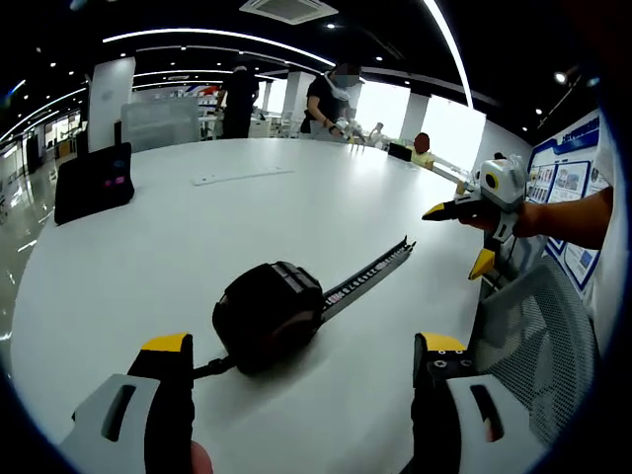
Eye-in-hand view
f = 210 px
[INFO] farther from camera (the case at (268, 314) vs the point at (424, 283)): point at (424, 283)
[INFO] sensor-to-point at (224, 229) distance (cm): 31.2
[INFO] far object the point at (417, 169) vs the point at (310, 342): point at (417, 169)
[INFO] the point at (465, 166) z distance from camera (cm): 380.2
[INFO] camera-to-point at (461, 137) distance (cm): 361.6
